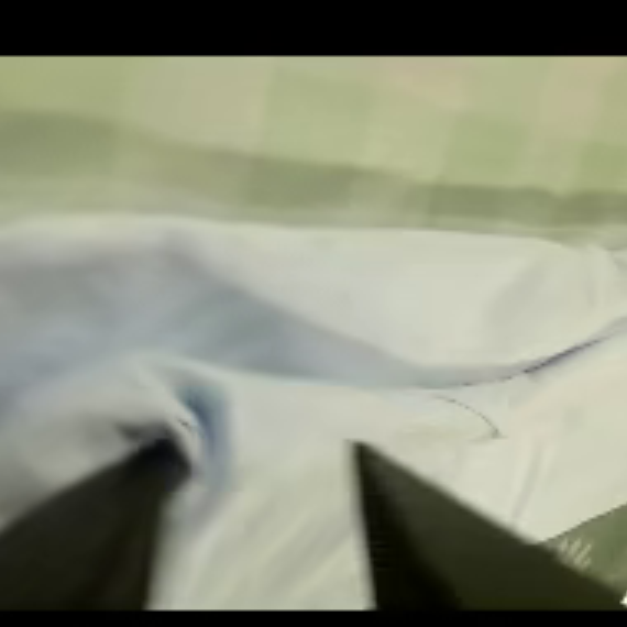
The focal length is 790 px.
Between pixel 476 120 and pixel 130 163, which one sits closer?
pixel 130 163

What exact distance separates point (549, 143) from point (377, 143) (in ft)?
0.280

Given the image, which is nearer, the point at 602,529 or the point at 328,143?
the point at 328,143

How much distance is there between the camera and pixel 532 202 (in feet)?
0.988

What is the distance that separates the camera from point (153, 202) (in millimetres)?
196

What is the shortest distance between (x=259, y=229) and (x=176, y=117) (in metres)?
0.041

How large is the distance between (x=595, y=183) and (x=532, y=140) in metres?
0.053

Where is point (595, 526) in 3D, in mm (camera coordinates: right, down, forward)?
(172, 130, 489)

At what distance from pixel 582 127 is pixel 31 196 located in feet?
0.682

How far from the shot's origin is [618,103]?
0.307 m

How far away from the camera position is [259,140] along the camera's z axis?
0.209 metres

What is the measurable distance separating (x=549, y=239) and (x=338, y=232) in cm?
11.7

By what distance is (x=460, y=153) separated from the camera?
0.262m

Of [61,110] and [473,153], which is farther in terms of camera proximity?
[473,153]

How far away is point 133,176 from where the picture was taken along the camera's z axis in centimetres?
18.9

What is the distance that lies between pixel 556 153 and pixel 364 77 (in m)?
0.105

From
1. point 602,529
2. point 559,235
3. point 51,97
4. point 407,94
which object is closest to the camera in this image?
point 51,97

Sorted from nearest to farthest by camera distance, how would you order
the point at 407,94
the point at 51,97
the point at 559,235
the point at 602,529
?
the point at 51,97, the point at 407,94, the point at 559,235, the point at 602,529

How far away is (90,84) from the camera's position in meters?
0.173

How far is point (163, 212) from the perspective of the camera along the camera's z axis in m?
0.200

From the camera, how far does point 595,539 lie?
1.638 feet

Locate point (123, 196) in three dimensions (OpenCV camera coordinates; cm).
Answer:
(-4.6, -2.8, 19.0)

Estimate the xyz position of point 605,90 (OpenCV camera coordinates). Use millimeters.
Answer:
(106, -81, 298)
